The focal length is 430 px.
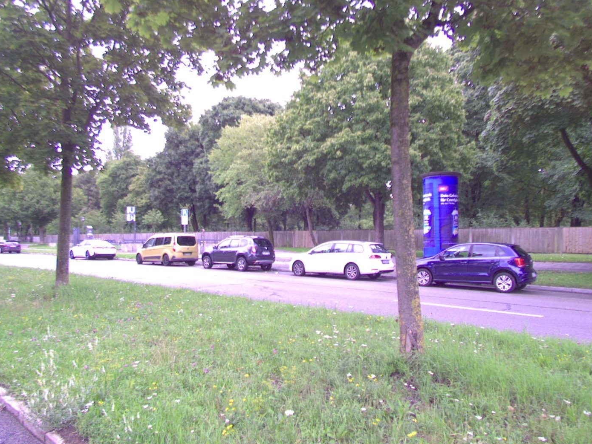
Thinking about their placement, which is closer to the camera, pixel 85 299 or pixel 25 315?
pixel 25 315

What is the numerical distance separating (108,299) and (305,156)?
587 inches

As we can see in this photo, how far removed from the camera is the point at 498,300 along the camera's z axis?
408 inches

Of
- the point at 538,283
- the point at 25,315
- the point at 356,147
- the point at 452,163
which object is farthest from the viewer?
the point at 452,163

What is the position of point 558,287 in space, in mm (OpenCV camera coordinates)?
(8162, 1980, 13063)

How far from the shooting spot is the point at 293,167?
77.7 feet

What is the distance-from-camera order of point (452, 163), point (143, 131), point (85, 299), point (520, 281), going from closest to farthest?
point (85, 299) → point (143, 131) → point (520, 281) → point (452, 163)

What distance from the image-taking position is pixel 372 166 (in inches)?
837

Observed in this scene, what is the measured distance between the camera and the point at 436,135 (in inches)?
841

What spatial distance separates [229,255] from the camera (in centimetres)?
2079

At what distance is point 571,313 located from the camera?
822 centimetres

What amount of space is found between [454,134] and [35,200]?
56.5 metres

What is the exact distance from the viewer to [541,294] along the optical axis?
11.9 meters

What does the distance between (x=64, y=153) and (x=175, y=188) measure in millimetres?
54469

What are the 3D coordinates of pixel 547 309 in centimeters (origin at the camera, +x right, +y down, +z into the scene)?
(520, 177, 868)

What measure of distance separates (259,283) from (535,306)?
8.16m

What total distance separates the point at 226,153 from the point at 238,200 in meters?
6.76

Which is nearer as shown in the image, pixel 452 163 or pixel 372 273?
pixel 372 273

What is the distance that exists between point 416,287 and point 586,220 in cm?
2364

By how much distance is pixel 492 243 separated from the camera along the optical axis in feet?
41.6

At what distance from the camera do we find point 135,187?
7140 cm

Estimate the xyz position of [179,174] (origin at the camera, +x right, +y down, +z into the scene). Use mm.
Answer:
(-19465, -7664, 71611)

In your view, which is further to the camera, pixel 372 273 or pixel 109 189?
pixel 109 189
